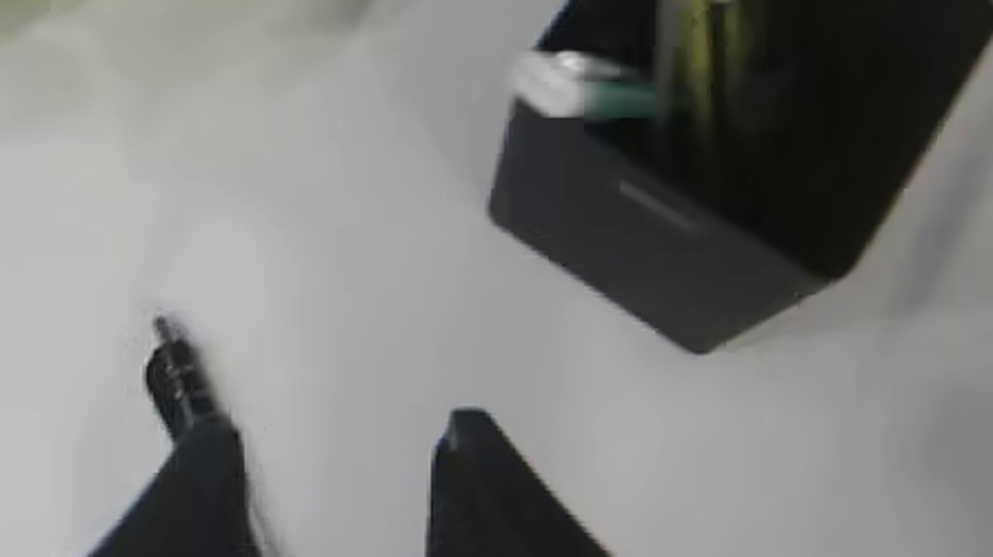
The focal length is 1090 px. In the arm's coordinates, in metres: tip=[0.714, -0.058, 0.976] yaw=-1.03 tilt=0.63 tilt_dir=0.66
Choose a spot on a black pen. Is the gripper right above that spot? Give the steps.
Black pen: at (174, 376)
Going straight down, the gripper lands at: (376, 436)
Gap right in the picture ~ -0.057 m
Gap up in the picture ~ 0.018 m
Picture right, in the arm's axes = (cos(yaw), sin(yaw)) = (cos(-1.03), sin(-1.03)) = (0.515, -0.857)
Picture up, in the arm's axes = (-sin(yaw), cos(yaw)) = (0.857, 0.515)
Move = gap right * picture right + gap up * picture up = -0.057 * (0.515, -0.857) + 0.018 * (0.857, 0.515) = (-0.014, 0.058) m
New position = tip + move = (0.714, -0.058) + (-0.014, 0.058) = (0.700, 0.000) m
Length of the move = sqrt((-0.014)**2 + 0.058**2) = 0.060 m
Lined up (within 0.02 m)? 0.060 >= 0.02, so no
